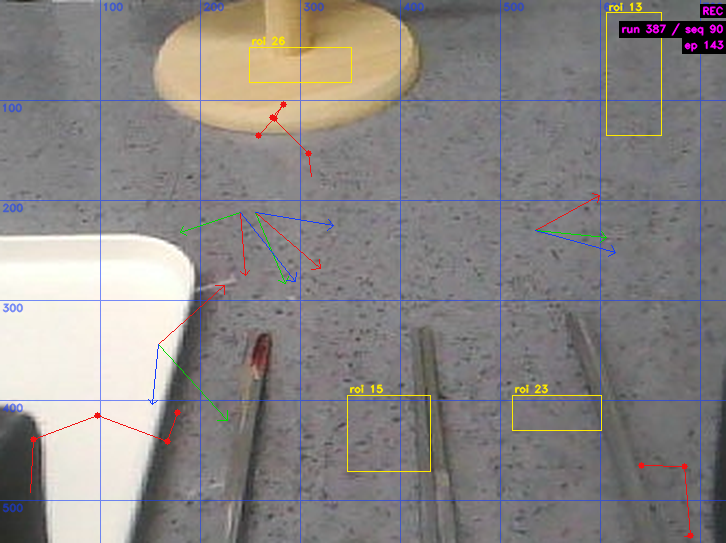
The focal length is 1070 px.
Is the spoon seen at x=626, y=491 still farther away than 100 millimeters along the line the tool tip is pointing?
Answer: yes
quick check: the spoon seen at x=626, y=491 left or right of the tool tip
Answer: right
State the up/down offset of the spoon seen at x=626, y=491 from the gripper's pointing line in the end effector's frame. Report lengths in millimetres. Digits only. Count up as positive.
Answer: -146
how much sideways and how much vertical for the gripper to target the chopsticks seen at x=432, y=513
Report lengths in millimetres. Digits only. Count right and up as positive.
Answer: 17, -151
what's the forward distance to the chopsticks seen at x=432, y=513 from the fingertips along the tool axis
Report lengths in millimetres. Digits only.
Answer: 190
